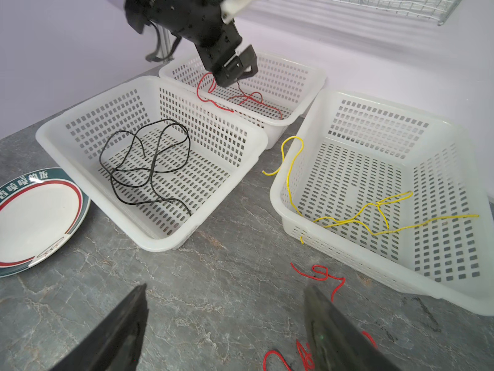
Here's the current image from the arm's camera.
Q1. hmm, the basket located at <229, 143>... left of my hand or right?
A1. right

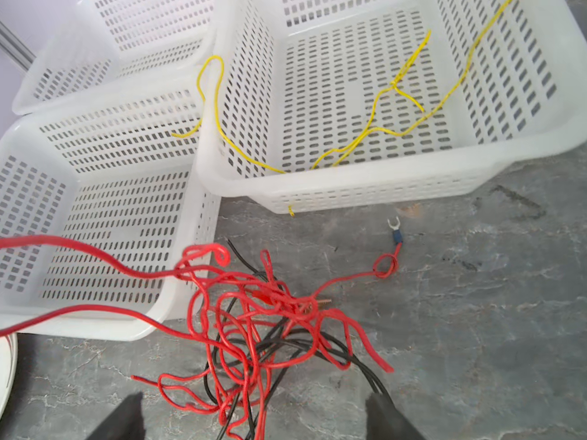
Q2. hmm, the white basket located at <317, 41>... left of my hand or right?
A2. right

